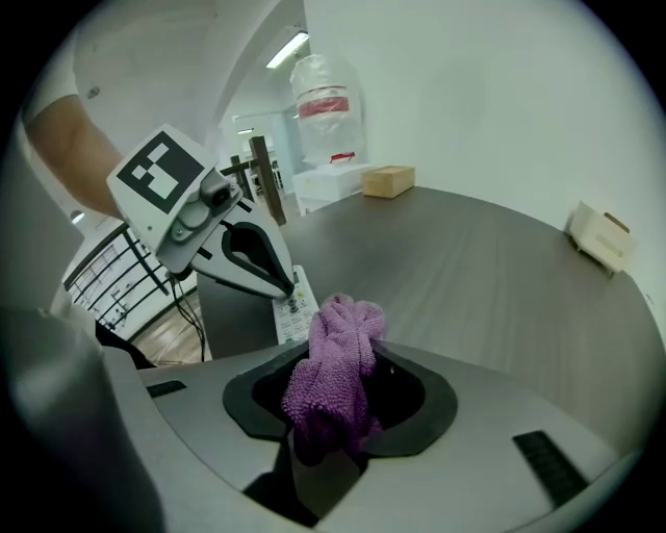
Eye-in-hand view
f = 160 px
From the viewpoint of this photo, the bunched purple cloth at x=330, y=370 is 69 millimeters away.
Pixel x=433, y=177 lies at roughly 531 millimeters from the camera.
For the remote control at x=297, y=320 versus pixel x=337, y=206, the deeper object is pixel x=337, y=206.
